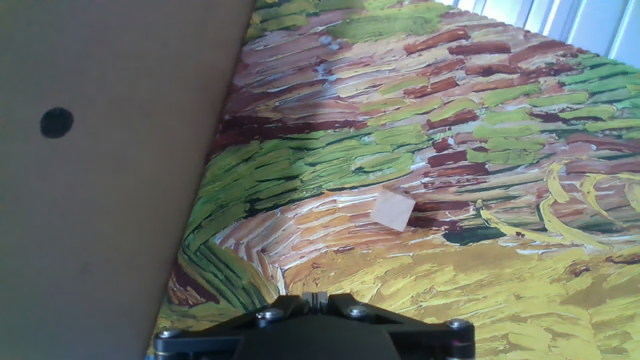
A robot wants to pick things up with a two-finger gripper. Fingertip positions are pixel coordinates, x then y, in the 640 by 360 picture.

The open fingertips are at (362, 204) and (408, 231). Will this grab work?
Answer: Yes

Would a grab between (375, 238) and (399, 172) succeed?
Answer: Yes

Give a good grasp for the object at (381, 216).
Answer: [[363, 196], [417, 217]]

